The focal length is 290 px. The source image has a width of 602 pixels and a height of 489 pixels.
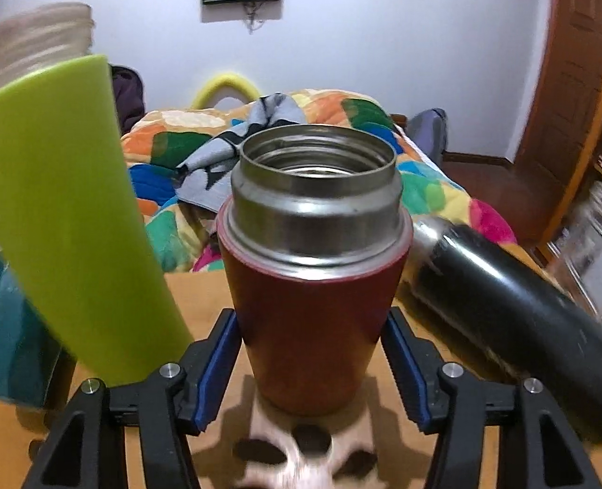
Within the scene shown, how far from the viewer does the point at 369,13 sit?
3.839 ft

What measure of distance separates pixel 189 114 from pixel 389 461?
85.1 cm

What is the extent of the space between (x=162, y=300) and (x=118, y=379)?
0.151ft

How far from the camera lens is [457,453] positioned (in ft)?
0.143

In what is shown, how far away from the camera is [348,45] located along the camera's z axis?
130.2 cm

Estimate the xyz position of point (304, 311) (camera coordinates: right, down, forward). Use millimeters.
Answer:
(1, 18, 77)

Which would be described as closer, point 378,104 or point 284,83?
point 378,104

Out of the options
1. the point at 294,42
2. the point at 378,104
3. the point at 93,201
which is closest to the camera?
the point at 93,201

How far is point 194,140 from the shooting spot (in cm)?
62.4

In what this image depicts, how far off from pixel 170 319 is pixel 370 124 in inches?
27.96

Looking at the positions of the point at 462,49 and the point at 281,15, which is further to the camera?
the point at 462,49

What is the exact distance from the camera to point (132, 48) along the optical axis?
1.092 meters

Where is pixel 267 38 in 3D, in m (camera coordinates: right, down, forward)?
(-0.186, -1.074, 1.228)

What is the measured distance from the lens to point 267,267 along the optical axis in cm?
7.2

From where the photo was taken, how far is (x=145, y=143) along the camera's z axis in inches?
22.63

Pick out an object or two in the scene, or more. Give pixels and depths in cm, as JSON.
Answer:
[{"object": "upright red cup", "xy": [314, 299], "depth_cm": 7.3}]

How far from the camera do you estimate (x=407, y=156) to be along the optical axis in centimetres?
61.0

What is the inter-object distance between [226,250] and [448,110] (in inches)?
81.16
